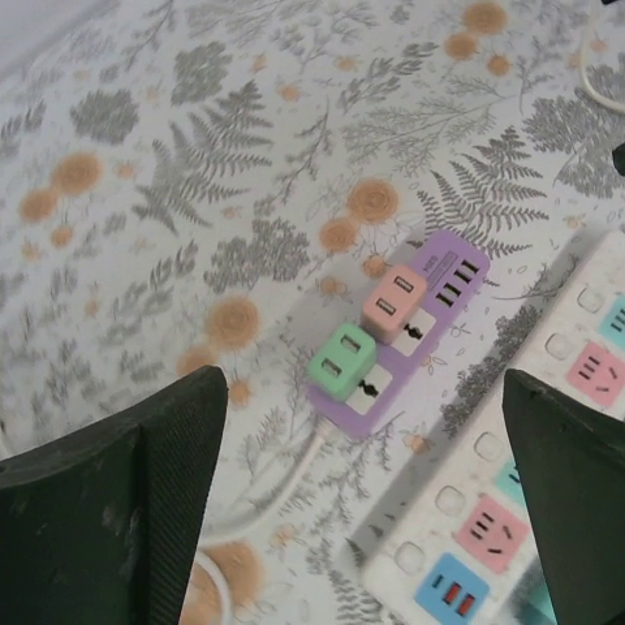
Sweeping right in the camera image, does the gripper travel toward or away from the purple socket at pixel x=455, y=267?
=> toward
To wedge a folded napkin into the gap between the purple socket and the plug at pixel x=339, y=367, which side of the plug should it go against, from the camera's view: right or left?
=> right
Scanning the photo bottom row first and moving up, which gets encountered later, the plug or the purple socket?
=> the purple socket
